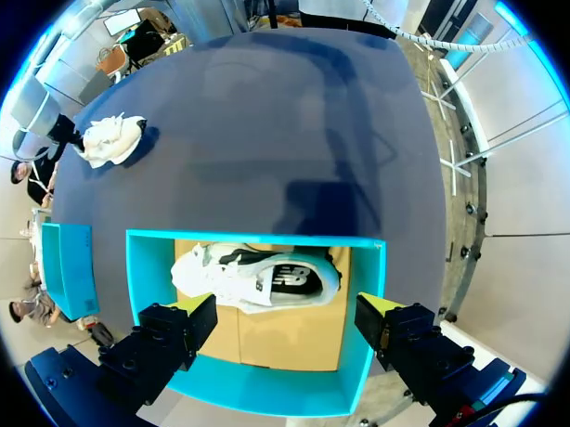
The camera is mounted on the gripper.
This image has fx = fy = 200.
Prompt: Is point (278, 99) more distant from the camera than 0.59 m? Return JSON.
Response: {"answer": false}

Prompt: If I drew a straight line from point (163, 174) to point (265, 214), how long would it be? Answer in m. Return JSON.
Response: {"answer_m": 0.270}

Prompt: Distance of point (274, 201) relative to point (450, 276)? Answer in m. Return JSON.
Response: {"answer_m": 1.442}

